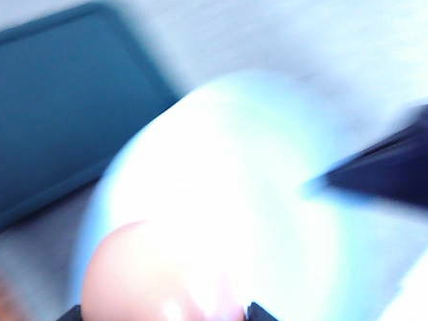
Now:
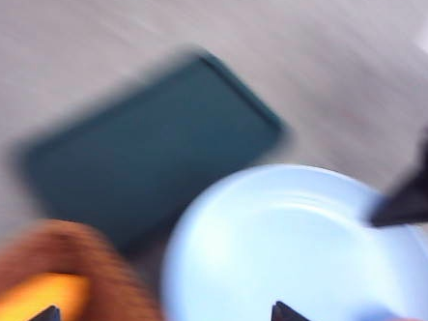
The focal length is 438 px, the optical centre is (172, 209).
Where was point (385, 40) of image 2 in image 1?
[279, 25]
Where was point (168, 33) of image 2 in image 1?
out of view
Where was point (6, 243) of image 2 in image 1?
out of view
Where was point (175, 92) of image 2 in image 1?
[55, 38]
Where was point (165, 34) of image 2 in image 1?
out of view
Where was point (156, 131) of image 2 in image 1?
[29, 83]
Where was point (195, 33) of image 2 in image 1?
out of view
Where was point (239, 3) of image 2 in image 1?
out of view
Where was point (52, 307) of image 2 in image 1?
on the gripper
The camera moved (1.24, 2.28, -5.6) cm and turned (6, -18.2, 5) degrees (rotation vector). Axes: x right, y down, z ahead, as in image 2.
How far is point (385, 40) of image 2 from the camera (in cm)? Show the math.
In image 1: (279, 25)
Lens distortion: small
Without the rotation = (279, 25) rotated by (-6, 18.2, -5) degrees = (419, 41)
Disparity in x = 419 - 385 = 34 px
Pixels from centre = 419 - 172 = 247 px
Depth = (focal length × move right - pixels from centre × move ahead) / disparity = (438 × 1.24 - 247 × (-5.6)) / 34 = (543.12 - (-1383.2)) / 34 = 1926.32 / 34 = 56.7 cm
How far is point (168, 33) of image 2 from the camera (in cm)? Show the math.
In image 1: out of view, so can't triangulate
Depth by eye ≈ 56.3 cm
